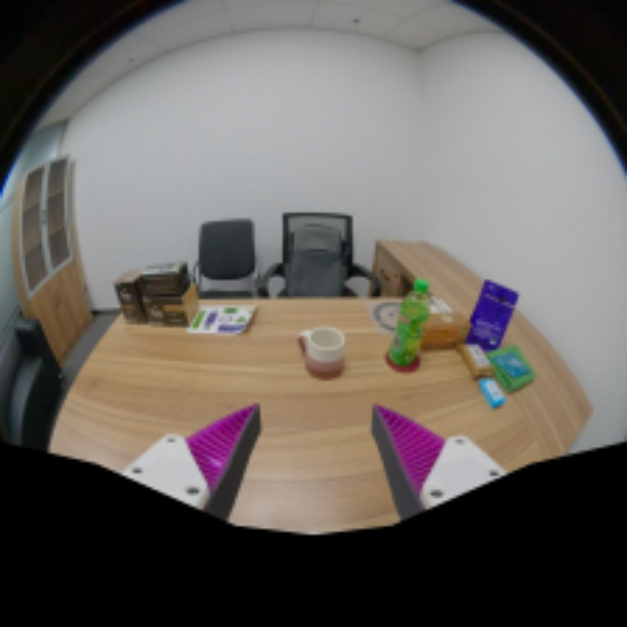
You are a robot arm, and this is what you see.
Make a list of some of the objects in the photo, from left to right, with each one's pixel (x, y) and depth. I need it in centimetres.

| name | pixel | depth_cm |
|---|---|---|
| dark brown box | [130, 295] | 56.3 |
| dark brown box | [169, 278] | 54.1 |
| dark brown box | [174, 312] | 58.8 |
| black office chair | [225, 247] | 146.5 |
| white paper booklet | [230, 320] | 65.7 |
| black office chair | [317, 250] | 128.0 |
| ceramic mug | [323, 348] | 45.9 |
| wooden cabinet | [387, 270] | 130.9 |
| green plastic bottle | [415, 309] | 45.2 |
| brown tissue box | [443, 331] | 53.8 |
| brown snack package | [477, 362] | 48.7 |
| purple pouch | [491, 317] | 54.0 |
| blue small packet | [491, 390] | 42.2 |
| green packet | [513, 370] | 44.8 |

